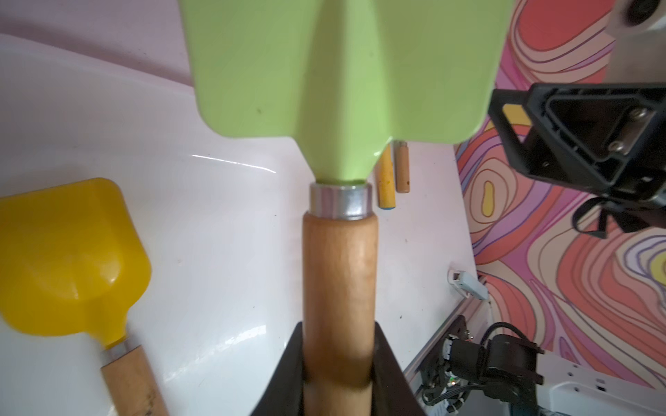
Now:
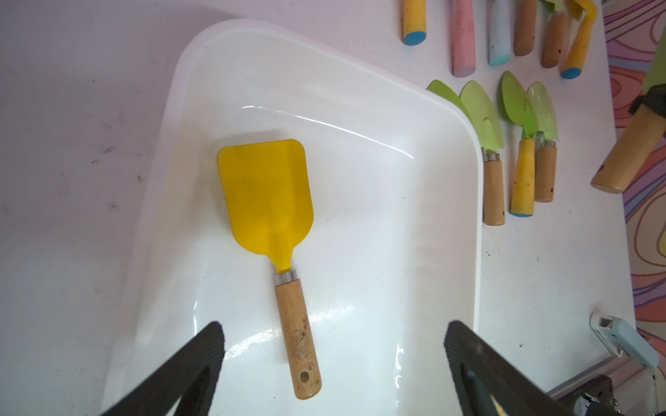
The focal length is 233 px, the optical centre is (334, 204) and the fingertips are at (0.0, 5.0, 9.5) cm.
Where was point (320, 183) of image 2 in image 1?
[161, 219]
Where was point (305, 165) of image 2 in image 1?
[125, 209]
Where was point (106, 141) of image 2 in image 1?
out of view
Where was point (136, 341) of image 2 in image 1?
out of view
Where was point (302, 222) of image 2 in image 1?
[137, 275]
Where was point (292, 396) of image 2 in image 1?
out of view
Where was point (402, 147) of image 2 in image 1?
[260, 163]
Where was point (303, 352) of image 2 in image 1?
out of view
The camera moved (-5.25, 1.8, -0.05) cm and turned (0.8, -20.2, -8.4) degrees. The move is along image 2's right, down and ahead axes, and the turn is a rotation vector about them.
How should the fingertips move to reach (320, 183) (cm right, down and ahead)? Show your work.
Same point in image 1: (161, 219)
Lens distortion: small
Without the rotation = (161, 219) rotated by (-0.8, 20.2, 8.4) degrees = (265, 204)
Shift in x = 265 - 320 = -55 px
Pixels from centre = 265 - 334 = -69 px
Depth = (focal length × move right - pixels from centre × move ahead) / shift = (233 × (-5.25) - (-69) × (-0.05)) / (-55) = (-1223.25 - 3.45) / (-55) = -1226.7 / (-55) = 22.3 cm
Right of the camera = (x - centre x) × depth / focal length = (320 - 334) × 22.3 / 233 = -1.3 cm
Down from the camera = (y - centre y) × depth / focal length = (183 - 204) × 22.3 / 233 = -2.0 cm
Offset = (right, down, depth) - fingertips = (-1.3, -2.0, 22.3) - (0.0, 5.0, 9.5) = (-1.3, -7.0, 12.8) cm
If I closed now, would that point be between the fingertips? no
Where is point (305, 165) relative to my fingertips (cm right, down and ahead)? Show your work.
Same point in image 1: (125, 209)
Lens distortion: small
Without the rotation = (125, 209) rotated by (-0.8, 20.2, 8.4) degrees = (242, 192)
Shift in x = 242 - 305 = -63 px
Pixels from centre = 242 - 334 = -92 px
Depth = (focal length × move right - pixels from centre × move ahead) / shift = (233 × (-5.25) - (-92) × (-0.05)) / (-63) = (-1223.25 - 4.6) / (-63) = -1227.85 / (-63) = 19.5 cm
Right of the camera = (x - centre x) × depth / focal length = (305 - 334) × 19.5 / 233 = -2.4 cm
Down from the camera = (y - centre y) × depth / focal length = (165 - 204) × 19.5 / 233 = -3.3 cm
Offset = (right, down, depth) - fingertips = (-2.4, -3.3, 19.5) - (0.0, 5.0, 9.5) = (-2.4, -8.3, 10.0) cm
If I closed now, would that point be between the fingertips? no
